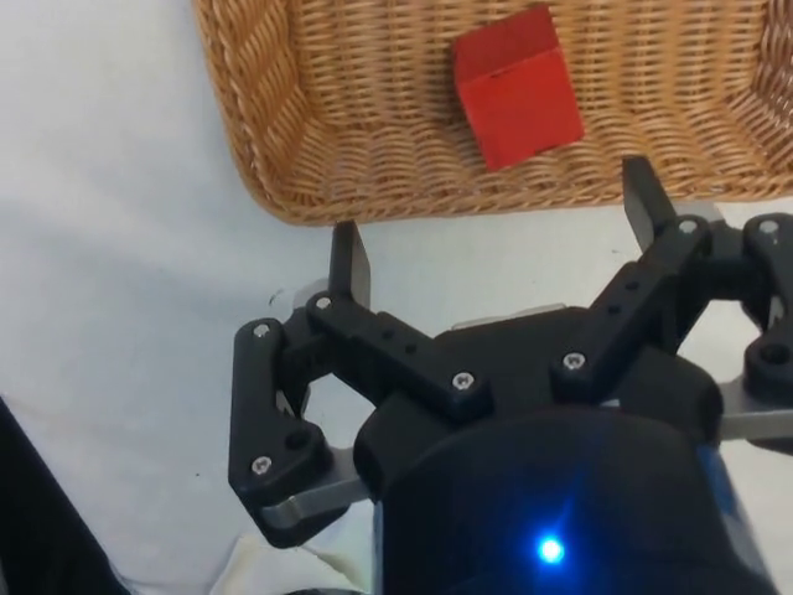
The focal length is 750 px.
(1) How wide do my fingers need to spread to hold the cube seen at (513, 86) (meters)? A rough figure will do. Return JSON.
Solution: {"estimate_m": 0.05}
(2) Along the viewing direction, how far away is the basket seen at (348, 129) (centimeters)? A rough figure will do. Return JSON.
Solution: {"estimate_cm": 42}
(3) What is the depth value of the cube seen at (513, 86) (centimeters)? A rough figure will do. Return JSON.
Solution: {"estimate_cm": 35}
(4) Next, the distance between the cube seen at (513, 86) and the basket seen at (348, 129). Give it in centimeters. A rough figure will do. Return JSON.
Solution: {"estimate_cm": 11}
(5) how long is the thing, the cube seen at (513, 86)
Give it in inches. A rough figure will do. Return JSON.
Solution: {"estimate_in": 3}
